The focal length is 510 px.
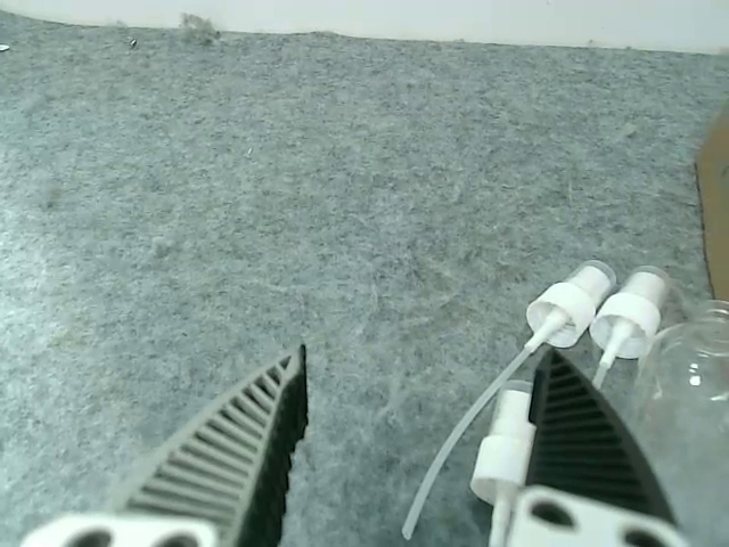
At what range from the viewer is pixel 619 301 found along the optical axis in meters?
0.174

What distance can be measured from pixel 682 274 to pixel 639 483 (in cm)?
15.7

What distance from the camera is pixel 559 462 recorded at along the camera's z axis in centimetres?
9.3

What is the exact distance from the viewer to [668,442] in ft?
0.553

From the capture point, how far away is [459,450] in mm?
172

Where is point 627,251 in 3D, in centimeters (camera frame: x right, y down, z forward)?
(11.2, -1.0, 21.7)

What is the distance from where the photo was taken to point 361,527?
160 millimetres

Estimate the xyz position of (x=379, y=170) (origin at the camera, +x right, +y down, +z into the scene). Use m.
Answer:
(0.009, -0.052, 0.254)

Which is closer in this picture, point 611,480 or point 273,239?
point 611,480

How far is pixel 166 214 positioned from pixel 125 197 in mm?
25

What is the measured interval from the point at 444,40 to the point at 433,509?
0.275 metres

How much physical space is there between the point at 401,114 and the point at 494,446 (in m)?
0.186

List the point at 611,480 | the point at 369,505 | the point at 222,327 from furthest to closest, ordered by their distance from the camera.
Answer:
the point at 222,327, the point at 369,505, the point at 611,480

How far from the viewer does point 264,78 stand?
305mm

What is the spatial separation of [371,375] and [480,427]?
0.137 feet

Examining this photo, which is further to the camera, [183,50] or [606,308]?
[183,50]

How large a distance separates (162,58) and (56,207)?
0.129m

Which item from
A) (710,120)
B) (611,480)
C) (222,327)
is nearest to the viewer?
(611,480)

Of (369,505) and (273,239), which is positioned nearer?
(369,505)

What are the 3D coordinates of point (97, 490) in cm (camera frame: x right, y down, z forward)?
(-8.6, 7.0, 16.8)

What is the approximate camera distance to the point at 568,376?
116 mm

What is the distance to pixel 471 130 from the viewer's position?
0.269 m

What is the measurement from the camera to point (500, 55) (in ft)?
1.016
